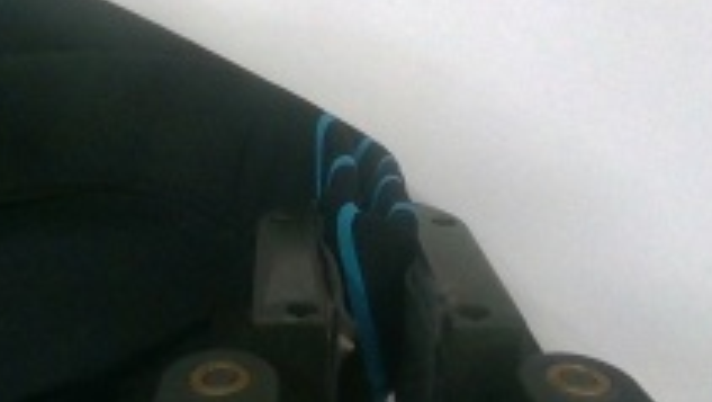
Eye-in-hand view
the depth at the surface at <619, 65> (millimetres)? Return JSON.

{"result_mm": 164}

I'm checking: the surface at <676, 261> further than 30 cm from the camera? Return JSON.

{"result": false}

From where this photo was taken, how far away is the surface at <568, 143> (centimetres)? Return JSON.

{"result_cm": 15.4}

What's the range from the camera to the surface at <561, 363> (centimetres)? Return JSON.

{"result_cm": 7.4}

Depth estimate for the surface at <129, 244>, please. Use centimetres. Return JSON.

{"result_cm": 12.1}

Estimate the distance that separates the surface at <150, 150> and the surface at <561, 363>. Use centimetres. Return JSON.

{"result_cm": 7.8}

